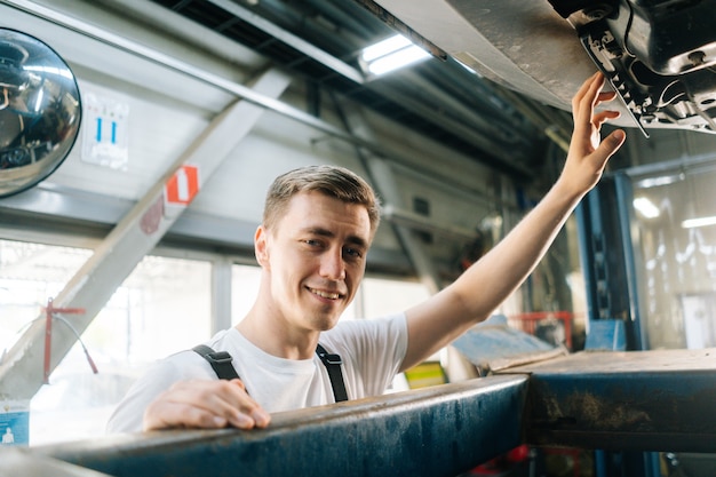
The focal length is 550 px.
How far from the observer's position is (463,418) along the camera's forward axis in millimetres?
1002

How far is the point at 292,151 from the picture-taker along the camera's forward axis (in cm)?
436

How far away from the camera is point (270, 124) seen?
165 inches

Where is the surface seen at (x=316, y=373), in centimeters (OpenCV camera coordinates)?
(-10, 31, 127)

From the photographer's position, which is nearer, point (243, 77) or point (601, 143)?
point (601, 143)

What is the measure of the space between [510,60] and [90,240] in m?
2.72

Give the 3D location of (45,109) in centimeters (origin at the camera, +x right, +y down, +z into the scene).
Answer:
(-141, -58, 249)

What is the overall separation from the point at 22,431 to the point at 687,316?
5597mm

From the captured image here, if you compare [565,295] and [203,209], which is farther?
[565,295]

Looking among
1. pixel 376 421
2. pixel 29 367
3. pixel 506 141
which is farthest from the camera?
pixel 506 141

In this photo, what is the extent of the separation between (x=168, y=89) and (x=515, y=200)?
5.04 metres

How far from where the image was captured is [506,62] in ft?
3.29

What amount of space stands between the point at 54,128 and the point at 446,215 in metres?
4.41

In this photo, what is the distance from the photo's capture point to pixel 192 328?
3.53 meters

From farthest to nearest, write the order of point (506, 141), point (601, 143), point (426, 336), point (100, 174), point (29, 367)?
1. point (506, 141)
2. point (100, 174)
3. point (29, 367)
4. point (426, 336)
5. point (601, 143)

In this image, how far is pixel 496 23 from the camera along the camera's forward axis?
894 millimetres

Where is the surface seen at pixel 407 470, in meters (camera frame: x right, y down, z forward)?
(0.08, 0.36, 0.86)

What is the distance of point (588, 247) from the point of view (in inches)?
103

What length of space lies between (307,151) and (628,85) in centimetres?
363

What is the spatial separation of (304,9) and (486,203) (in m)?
3.83

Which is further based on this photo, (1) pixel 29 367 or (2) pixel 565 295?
(2) pixel 565 295

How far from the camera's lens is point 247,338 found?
1270 mm

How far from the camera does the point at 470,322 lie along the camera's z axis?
1475 millimetres
